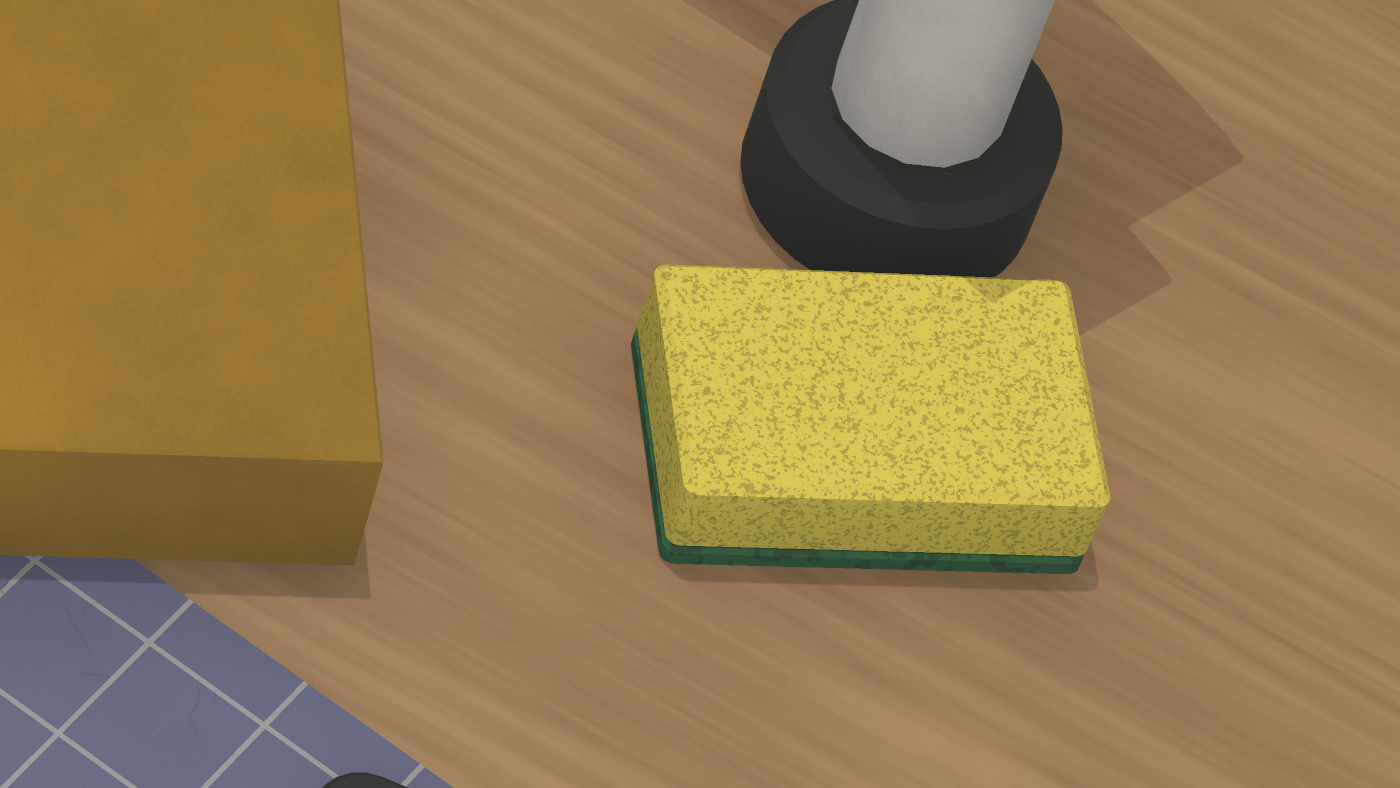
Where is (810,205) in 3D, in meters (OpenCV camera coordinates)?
(0.025, -0.043, 1.257)

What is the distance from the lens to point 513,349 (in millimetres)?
1244

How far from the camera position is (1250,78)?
52.83 inches

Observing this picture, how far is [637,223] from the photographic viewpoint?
127.3 cm

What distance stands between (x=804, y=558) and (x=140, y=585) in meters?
0.15

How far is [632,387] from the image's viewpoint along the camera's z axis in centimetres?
124.5

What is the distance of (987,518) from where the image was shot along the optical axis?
121.6cm

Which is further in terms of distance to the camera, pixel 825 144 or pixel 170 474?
pixel 825 144

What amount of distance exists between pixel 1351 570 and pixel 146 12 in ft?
0.98

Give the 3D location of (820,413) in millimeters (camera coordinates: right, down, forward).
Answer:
(26, 4, 1214)

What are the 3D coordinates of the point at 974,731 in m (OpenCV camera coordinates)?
(0.060, 0.074, 1.208)

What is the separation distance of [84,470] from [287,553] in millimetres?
55

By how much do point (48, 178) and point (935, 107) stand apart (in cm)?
20.0

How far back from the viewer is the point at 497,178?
1273 mm

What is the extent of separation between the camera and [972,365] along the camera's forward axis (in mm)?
1231

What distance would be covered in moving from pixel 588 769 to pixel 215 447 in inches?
4.18

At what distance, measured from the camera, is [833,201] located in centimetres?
125.2

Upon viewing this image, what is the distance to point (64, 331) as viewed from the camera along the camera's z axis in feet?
3.83

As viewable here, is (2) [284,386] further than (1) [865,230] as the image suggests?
No

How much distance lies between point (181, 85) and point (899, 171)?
0.17 metres
